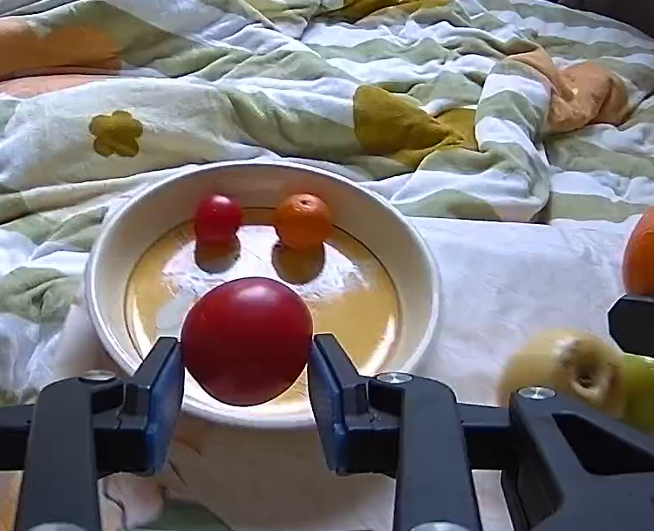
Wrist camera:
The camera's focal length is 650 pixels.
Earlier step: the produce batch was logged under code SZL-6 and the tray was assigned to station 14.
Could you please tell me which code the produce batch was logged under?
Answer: SZL-6
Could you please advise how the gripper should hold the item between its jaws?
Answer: Hold it gently but securely so that its skin isn't bruised or split.
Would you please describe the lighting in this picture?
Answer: Bright, with some glare
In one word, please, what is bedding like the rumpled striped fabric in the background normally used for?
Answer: Sleeping
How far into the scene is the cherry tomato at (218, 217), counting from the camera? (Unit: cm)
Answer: 38.2 cm
